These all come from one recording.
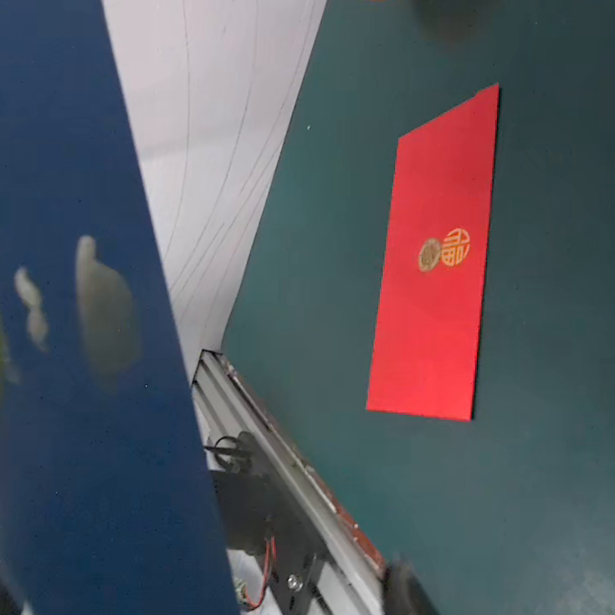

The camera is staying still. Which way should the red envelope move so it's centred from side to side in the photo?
left

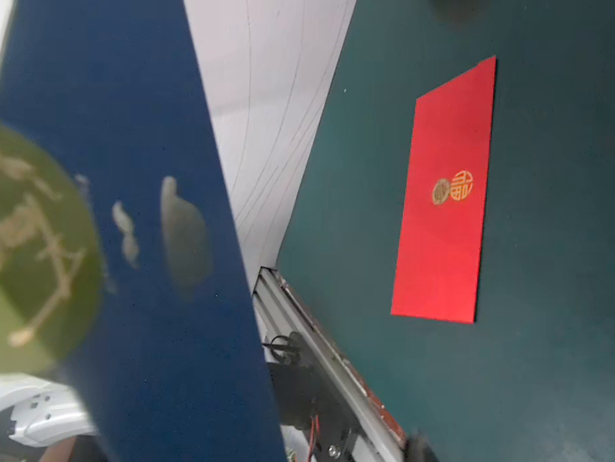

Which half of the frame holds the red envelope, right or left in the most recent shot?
right

